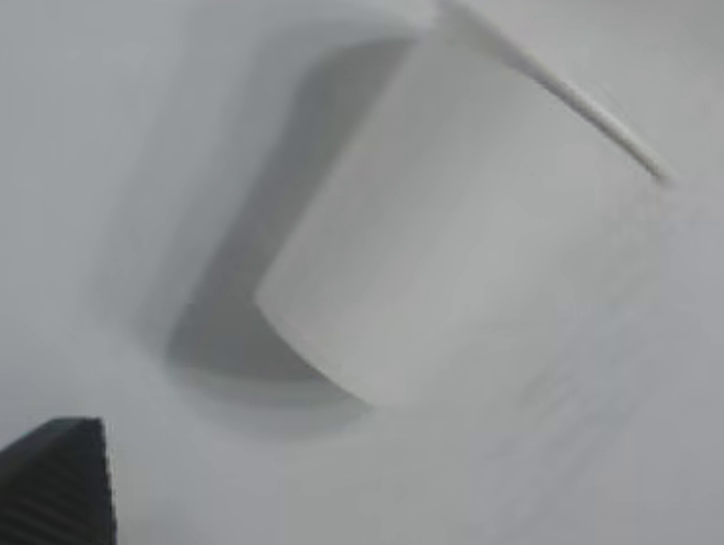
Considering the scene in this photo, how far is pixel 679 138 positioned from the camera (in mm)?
268

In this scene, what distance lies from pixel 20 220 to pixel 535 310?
0.420 feet

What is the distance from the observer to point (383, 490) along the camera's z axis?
0.886ft

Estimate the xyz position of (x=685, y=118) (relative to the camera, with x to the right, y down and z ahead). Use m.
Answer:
(0.086, -0.041, 0.267)

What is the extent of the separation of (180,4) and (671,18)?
4.92 inches

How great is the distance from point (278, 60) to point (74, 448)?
0.157 metres

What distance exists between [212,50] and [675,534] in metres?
0.177

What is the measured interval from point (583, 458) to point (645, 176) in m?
0.077

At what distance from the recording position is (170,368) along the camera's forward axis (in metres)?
0.262

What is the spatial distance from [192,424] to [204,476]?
1.4 centimetres

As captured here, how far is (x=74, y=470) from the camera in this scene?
11.7cm

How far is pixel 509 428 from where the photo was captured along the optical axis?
0.890 feet

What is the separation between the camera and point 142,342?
0.856ft

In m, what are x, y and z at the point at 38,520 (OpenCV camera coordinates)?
(-0.032, 0.025, 0.109)

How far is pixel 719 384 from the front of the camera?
0.275 m

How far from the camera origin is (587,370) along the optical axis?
0.891ft

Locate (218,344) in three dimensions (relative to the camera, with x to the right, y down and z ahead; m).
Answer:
(-0.035, 0.018, 0.263)

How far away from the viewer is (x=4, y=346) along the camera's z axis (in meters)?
0.258
